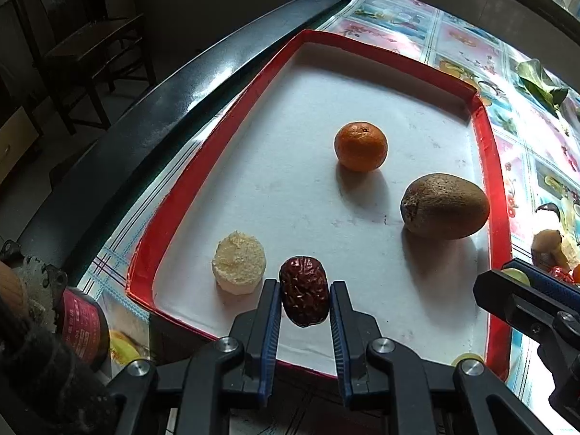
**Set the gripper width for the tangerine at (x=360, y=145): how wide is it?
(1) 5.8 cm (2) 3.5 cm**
(2)

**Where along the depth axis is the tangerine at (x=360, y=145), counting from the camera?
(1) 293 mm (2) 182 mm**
(2)

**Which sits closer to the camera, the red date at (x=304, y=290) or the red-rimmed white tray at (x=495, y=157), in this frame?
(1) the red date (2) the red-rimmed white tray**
(1)

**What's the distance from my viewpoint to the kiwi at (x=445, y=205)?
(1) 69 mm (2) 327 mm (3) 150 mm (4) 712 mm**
(3)

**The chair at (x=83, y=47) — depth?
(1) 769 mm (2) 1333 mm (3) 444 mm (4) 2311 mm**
(1)

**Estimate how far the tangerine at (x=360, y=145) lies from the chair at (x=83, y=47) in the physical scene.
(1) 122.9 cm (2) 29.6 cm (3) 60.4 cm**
(1)

